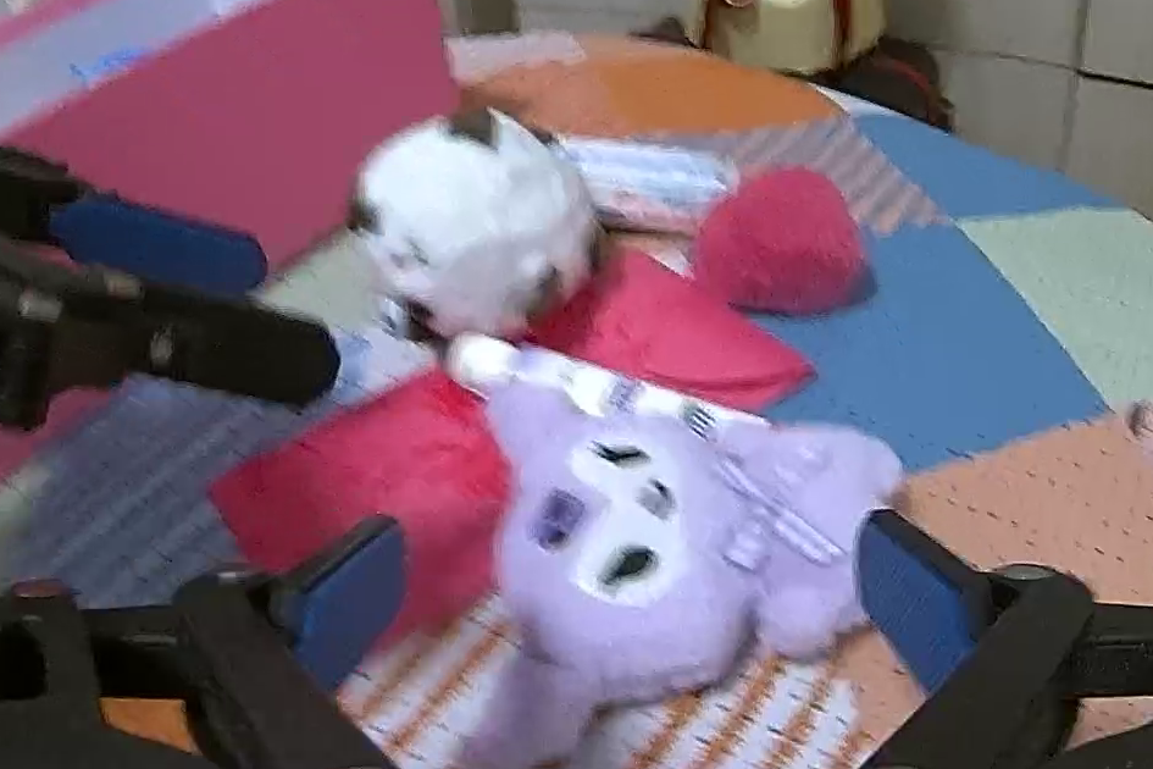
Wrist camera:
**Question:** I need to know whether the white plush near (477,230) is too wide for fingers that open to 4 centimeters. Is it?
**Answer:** yes

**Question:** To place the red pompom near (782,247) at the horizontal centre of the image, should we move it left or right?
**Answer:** left

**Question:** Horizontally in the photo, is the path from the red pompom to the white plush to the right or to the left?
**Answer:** left

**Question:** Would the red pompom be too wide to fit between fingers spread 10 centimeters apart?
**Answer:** no

